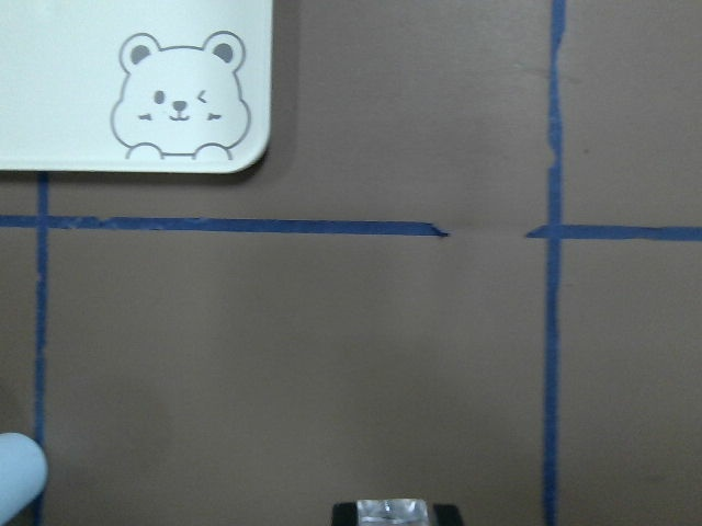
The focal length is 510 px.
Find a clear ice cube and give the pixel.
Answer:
(392,509)

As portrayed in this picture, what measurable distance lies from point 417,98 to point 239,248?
0.569ft

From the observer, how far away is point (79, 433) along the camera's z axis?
404 millimetres

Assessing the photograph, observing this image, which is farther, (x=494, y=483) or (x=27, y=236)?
(x=27, y=236)

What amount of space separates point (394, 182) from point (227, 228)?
0.431 feet

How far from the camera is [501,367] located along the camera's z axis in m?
0.364

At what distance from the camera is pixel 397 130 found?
1.221 ft

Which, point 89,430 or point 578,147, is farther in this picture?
point 89,430

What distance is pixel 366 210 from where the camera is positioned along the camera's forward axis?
0.375 m

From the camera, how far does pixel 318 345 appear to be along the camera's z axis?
0.380 m

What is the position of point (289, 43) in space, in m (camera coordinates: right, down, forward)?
(-0.048, -0.165, 0.382)

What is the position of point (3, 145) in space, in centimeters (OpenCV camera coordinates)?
(-28.3, -9.4, 41.0)

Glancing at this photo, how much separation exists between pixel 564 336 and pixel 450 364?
0.270 feet

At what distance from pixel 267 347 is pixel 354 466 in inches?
4.32

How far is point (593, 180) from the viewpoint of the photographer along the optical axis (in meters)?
0.356

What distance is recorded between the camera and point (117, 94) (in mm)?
398

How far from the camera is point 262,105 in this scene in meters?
0.383
